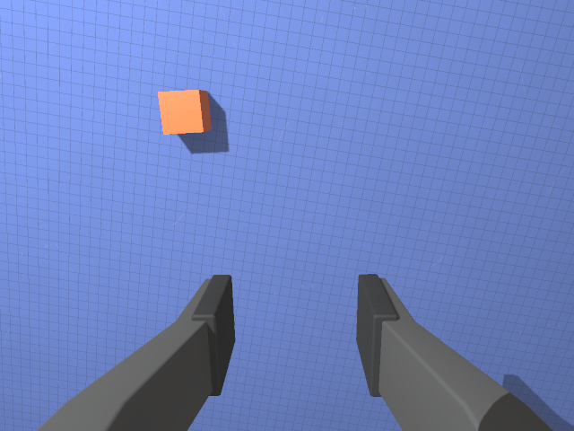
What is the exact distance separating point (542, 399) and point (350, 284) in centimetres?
21.1

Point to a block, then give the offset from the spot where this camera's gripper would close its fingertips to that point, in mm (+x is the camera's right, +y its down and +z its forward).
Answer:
(185, 111), offset (-72, -101, 139)

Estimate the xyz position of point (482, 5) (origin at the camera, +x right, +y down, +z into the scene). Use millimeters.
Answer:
(135, -145, 271)

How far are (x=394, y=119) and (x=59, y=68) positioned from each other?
9.83 inches

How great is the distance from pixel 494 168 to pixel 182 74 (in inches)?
9.68

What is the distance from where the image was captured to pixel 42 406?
369mm

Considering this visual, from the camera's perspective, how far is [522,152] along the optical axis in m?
0.297

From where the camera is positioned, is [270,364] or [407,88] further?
[270,364]

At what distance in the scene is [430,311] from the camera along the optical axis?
1.096 ft

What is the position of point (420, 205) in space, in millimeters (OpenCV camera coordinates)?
(105, -8, 309)

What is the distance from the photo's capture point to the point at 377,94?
0.944ft

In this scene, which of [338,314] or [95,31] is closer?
[95,31]

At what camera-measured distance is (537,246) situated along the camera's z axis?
1.039 ft

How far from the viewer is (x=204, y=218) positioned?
0.316 meters

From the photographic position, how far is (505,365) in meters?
0.347

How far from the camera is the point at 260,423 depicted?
0.369 m

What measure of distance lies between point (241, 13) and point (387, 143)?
14.1 cm

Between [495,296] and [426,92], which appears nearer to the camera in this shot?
[426,92]
